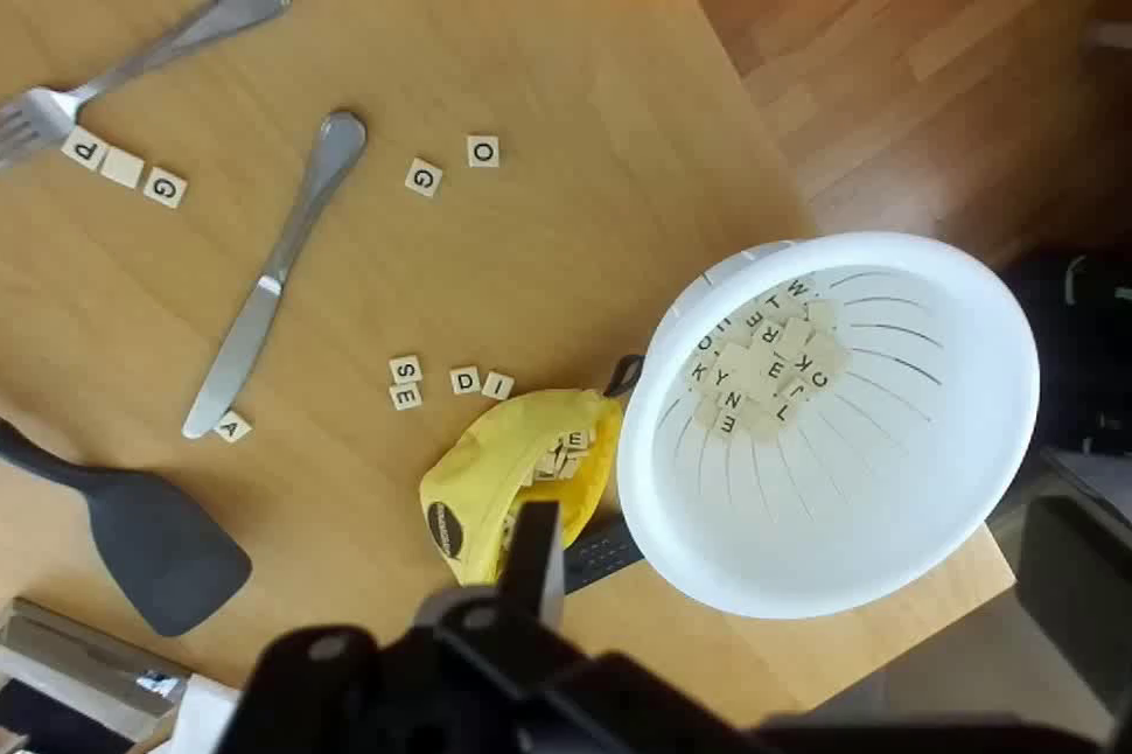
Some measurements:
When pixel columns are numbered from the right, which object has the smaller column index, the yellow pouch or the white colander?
the white colander
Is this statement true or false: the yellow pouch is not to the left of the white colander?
false
